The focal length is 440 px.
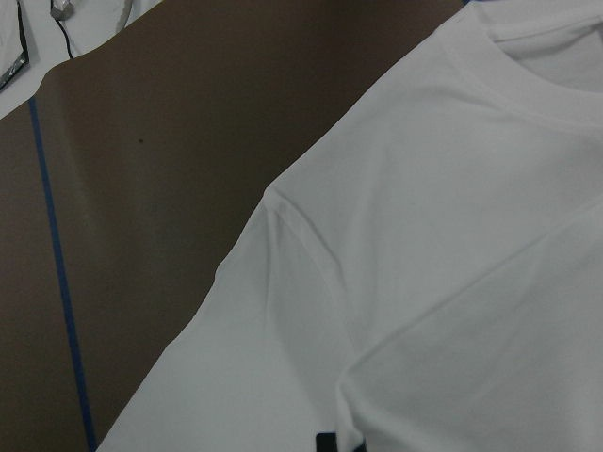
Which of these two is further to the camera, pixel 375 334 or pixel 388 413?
pixel 375 334

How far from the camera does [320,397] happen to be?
28.5cm

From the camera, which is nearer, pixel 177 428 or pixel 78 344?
pixel 177 428

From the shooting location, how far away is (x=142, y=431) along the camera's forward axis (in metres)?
0.34

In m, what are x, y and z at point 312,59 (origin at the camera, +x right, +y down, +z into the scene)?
(0.007, -0.123, 0.324)

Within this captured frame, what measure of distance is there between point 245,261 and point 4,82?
0.58m

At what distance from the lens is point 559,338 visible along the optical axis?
231 millimetres

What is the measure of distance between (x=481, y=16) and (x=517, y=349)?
0.20m

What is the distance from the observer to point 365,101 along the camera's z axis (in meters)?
0.30

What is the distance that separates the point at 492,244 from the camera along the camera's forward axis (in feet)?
0.84

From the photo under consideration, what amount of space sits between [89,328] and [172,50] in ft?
0.83

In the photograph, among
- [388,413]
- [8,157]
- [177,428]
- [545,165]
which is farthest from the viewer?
[8,157]

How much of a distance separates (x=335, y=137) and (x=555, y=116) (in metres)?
0.14

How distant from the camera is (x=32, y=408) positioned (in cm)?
39.1

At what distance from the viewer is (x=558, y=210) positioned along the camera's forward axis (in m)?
0.25

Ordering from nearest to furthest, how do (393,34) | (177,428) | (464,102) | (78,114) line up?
(464,102)
(393,34)
(177,428)
(78,114)

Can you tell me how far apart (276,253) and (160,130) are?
15.7 cm

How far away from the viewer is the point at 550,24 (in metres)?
0.26

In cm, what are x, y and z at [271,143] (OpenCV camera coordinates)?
(-2.3, -6.1, 32.8)

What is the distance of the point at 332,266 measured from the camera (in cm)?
29.5

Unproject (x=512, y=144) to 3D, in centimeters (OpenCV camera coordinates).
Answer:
(12.5, -4.8, 26.0)

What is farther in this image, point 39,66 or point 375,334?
point 39,66

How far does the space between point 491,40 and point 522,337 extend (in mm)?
179
